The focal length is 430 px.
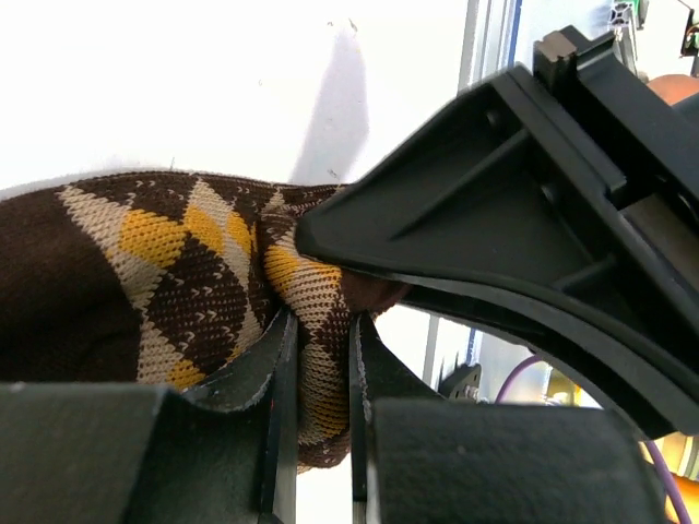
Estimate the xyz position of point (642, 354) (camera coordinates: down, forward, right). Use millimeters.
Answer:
(18, 85, 59)

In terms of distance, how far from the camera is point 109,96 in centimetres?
10.2

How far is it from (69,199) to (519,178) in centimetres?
11.5

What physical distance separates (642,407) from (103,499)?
132 millimetres

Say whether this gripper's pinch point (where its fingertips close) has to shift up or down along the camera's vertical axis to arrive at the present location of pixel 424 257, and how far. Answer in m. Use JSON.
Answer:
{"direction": "up", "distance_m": 0.020}

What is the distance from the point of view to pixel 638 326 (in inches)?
3.87

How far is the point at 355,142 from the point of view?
18.5 cm

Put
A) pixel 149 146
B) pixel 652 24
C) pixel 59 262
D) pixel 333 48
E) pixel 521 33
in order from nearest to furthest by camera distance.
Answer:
pixel 59 262 < pixel 149 146 < pixel 333 48 < pixel 521 33 < pixel 652 24

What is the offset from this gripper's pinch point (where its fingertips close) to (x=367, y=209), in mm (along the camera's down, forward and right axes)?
(-35, -16, 12)

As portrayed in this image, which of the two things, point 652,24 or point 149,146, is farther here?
point 652,24

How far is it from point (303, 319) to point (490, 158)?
0.069 m

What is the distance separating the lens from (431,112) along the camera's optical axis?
23.7 centimetres

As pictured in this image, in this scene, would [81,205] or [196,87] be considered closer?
[81,205]

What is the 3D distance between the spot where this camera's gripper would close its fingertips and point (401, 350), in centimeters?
12.3

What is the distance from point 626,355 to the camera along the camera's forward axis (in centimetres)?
9.0

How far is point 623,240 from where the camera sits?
92mm

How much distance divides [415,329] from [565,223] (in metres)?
0.169

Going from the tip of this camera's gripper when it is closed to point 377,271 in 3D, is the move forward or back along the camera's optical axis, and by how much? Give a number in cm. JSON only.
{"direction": "back", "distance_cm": 2.5}

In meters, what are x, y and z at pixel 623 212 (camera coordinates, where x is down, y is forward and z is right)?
(-0.013, 0.101, 0.066)

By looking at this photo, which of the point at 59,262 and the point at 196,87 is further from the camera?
the point at 196,87

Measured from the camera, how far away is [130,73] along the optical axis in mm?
105

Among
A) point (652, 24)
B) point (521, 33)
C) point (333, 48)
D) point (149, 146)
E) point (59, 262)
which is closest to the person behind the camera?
point (59, 262)

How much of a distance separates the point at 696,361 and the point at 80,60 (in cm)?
14.8

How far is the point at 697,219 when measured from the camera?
9.4 centimetres

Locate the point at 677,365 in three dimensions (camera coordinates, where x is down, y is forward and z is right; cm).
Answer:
(1.9, 8.2, 6.4)

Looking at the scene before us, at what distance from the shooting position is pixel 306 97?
0.156 meters

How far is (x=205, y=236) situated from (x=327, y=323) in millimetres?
42
